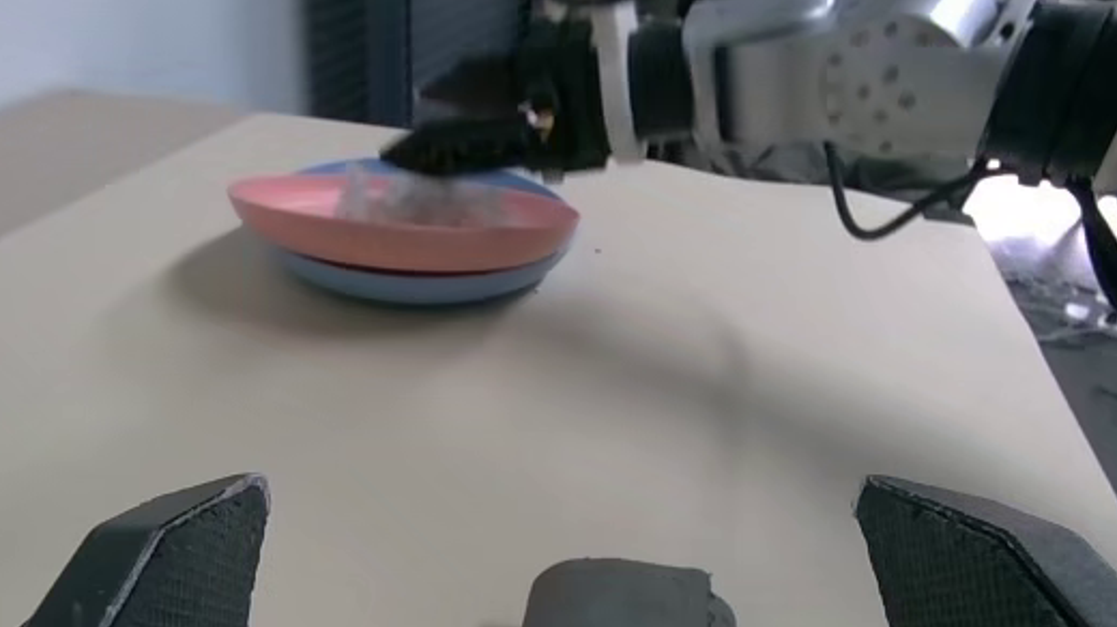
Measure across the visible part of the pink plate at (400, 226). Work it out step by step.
True size ≈ 16.8 cm
Opposite edges: (239, 214), (567, 239)
Size in pixels = √((567 - 239)² + (239 - 214)²) = 329 px
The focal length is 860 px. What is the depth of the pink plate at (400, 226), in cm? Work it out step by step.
Distance from the camera = focal length × true size / size in pixels = 860 × 16.8 / 329 = 43.9 cm
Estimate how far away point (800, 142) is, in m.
0.36
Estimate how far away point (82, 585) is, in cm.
6.9
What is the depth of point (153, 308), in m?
0.44
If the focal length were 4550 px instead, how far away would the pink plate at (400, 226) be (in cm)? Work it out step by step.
Distance from the camera = focal length × true size / size in pixels = 4550 × 16.8 / 329 = 232.3 cm
